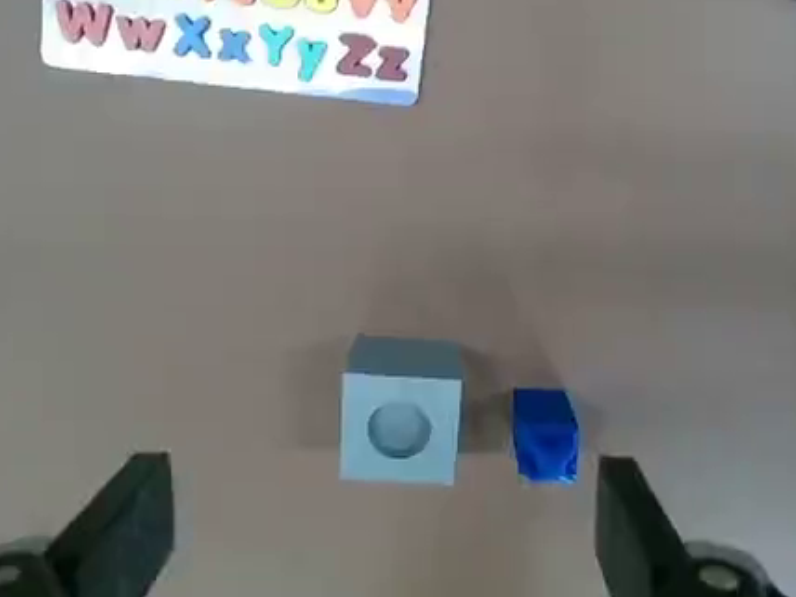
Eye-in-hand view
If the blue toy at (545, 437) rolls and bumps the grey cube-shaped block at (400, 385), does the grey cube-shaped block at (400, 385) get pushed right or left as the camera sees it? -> Left.
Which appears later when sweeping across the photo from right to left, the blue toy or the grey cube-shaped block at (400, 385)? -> The grey cube-shaped block.
